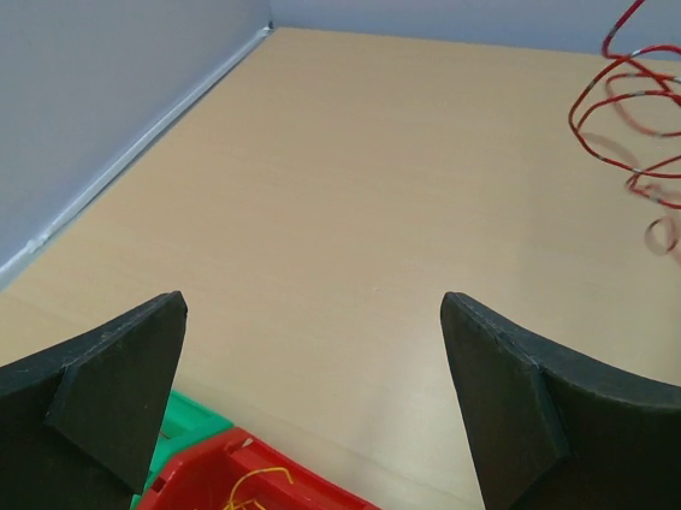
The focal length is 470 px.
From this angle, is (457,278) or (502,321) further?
(457,278)

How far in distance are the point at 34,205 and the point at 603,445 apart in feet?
2.015

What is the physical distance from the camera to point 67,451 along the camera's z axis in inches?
3.34

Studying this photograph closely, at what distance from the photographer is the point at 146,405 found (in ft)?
0.394

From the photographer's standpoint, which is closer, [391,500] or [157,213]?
[391,500]

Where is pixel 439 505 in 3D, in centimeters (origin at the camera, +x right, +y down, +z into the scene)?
(6.5, 16.4, 30.9)

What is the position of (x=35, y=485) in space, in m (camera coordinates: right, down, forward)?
(-0.050, 0.038, 0.075)

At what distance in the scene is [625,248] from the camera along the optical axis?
0.422 meters

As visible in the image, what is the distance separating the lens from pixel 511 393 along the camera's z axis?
0.315 ft

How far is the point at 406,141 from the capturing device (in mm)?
559

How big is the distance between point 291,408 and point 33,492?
0.300m

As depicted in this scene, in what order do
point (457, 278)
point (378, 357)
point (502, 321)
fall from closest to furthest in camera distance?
point (502, 321) → point (378, 357) → point (457, 278)

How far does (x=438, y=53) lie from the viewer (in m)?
0.679

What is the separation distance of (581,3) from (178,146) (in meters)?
0.557

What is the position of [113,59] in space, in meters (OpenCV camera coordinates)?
(-0.281, -0.242, 0.571)

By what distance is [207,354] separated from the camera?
1.329ft

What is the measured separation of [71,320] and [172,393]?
0.176 m

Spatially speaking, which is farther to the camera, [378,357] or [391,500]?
[378,357]

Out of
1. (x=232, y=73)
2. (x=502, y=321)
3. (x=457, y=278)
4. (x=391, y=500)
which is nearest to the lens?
(x=502, y=321)

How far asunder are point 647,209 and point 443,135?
0.225 metres

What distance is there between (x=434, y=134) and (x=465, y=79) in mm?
124

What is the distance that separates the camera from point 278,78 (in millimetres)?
692

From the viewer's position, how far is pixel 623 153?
50.0 centimetres
